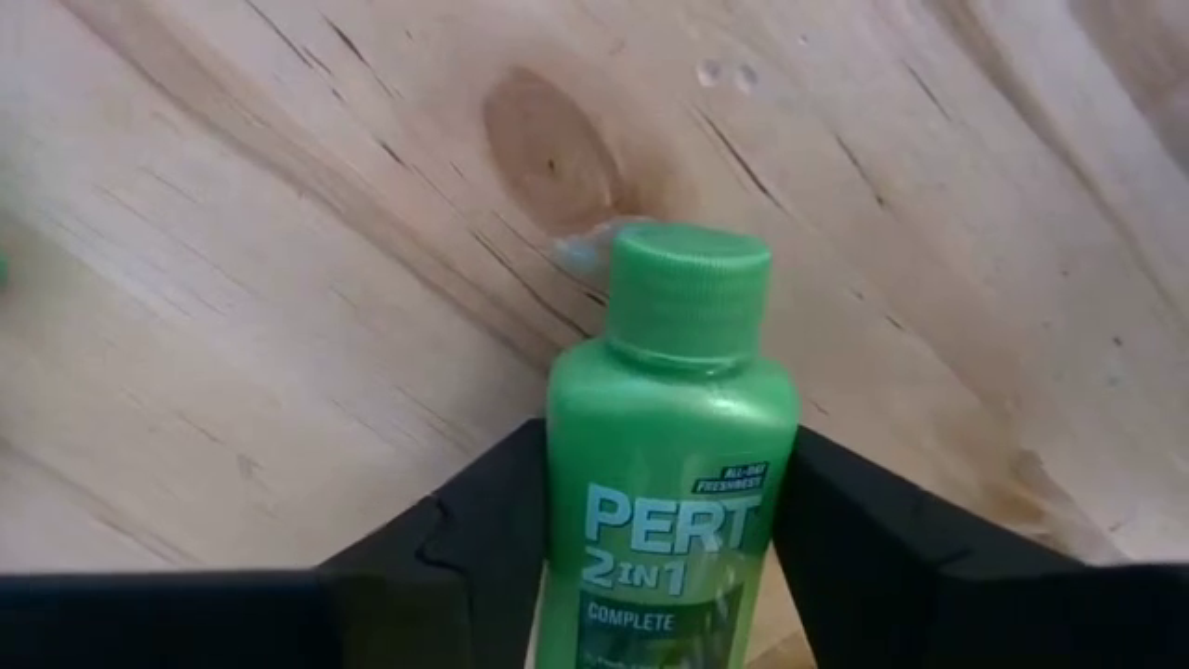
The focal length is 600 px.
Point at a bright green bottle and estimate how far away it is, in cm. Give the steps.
Pixel: (675, 407)
Opposite edges: (548, 444), (787, 454)
Span in the image = √((787 − 548)² + (454 − 444)²) = 239 px
Physical span ≈ 3.4 cm
Depth = focal length × physical span ÷ span in the image = 600 × 3.4 ÷ 239 = 8.5 cm
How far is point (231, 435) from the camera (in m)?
0.111
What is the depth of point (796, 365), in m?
0.104
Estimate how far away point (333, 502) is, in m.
0.117
